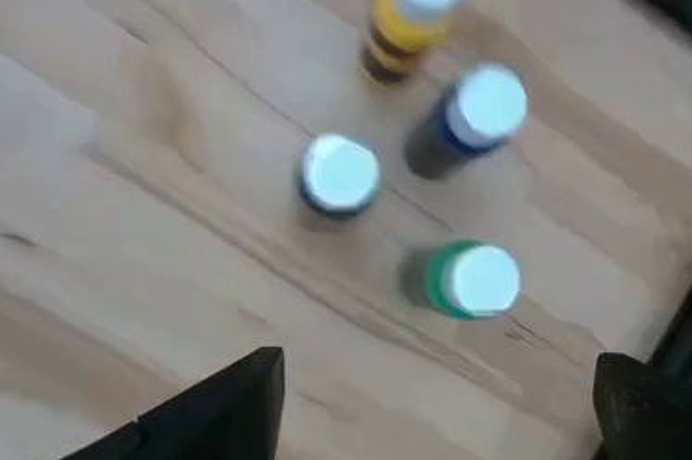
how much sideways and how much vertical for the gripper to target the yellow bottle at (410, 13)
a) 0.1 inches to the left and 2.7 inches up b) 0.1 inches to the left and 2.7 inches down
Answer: a
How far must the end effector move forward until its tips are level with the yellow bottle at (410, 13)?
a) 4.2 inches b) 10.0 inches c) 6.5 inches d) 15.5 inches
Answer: c
